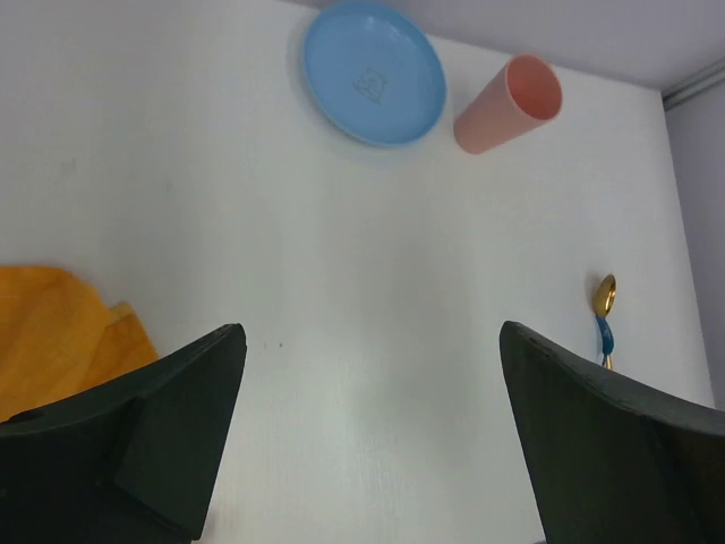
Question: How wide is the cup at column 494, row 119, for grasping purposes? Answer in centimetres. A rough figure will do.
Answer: 8 centimetres wide.

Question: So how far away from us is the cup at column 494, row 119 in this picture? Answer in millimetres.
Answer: Looks like 543 millimetres.

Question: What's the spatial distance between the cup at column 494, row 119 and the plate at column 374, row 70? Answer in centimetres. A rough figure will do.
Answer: Best guess: 17 centimetres.

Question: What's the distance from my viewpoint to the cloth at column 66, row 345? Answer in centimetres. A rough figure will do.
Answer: 37 centimetres, roughly.

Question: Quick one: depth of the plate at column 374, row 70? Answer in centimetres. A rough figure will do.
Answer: I'd estimate 59 centimetres.

